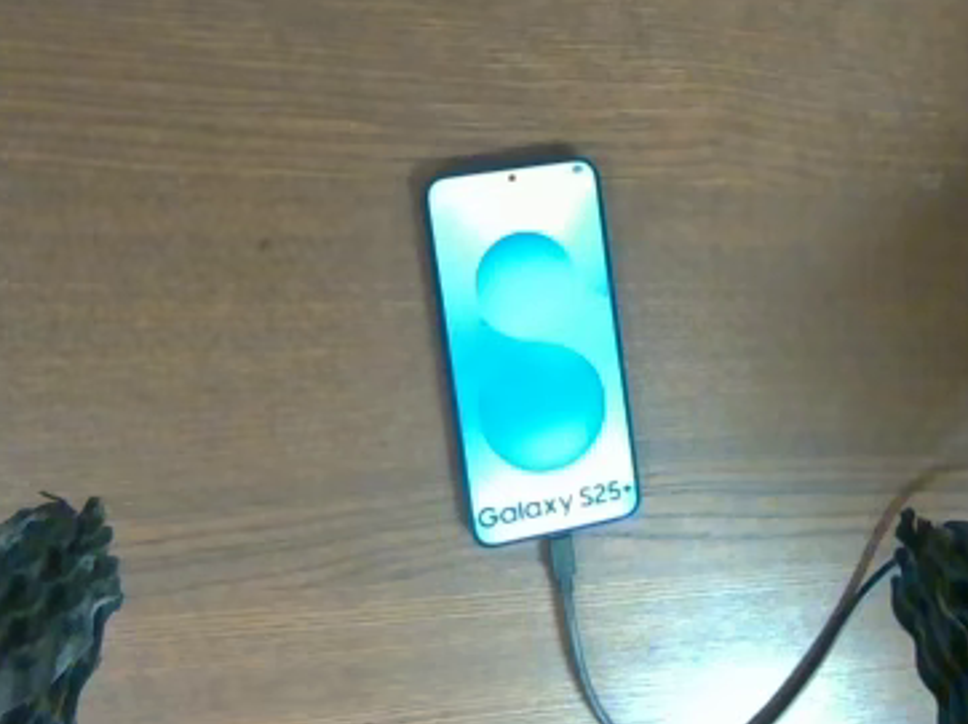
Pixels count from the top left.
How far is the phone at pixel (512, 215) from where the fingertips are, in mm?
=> 272 mm
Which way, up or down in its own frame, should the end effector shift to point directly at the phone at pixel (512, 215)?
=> down
